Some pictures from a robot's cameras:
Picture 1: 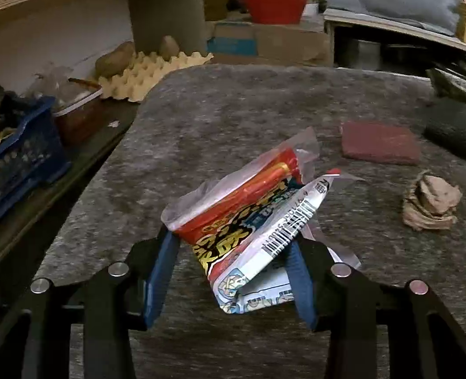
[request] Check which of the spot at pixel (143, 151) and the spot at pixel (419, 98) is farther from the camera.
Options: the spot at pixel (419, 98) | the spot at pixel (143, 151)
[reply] the spot at pixel (419, 98)
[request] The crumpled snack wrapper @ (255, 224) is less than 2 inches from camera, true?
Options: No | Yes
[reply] No
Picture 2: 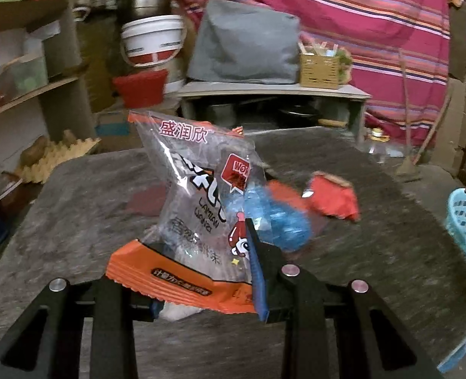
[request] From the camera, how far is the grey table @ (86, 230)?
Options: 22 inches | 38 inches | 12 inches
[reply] 12 inches
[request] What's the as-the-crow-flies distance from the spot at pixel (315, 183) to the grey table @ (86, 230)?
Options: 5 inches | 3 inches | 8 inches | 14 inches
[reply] 14 inches
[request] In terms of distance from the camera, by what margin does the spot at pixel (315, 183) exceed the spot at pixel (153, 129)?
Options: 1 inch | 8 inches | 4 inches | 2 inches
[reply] 8 inches
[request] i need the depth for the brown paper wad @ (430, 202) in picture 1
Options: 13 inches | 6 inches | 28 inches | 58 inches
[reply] 6 inches
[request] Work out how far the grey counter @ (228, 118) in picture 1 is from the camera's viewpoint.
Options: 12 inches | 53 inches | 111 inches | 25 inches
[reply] 12 inches
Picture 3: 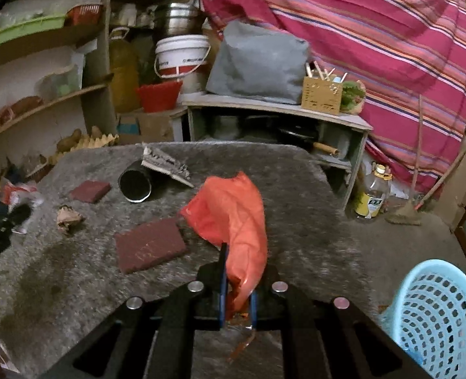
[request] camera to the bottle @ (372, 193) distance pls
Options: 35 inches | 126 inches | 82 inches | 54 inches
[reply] 35 inches
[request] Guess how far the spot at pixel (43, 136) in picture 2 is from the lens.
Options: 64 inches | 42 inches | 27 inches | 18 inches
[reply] 27 inches
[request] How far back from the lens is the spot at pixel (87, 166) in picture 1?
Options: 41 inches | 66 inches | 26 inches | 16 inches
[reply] 16 inches
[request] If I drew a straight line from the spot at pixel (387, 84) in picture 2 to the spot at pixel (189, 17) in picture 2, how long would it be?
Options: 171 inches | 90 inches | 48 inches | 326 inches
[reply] 48 inches
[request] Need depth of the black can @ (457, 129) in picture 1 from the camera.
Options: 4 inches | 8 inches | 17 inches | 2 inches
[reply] 8 inches
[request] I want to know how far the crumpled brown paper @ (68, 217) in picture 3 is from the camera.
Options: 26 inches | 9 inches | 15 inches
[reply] 9 inches
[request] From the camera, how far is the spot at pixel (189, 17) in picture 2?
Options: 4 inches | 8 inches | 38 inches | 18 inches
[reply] 38 inches
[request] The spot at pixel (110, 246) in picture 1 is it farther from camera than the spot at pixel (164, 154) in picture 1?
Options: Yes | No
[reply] No
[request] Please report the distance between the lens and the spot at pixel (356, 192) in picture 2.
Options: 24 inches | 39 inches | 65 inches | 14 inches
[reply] 14 inches
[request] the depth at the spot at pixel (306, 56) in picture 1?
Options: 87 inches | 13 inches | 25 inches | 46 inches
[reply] 25 inches
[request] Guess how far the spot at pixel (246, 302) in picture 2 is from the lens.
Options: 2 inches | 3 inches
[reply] 3 inches
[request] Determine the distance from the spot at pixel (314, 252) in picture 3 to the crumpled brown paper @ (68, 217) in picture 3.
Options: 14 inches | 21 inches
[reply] 14 inches
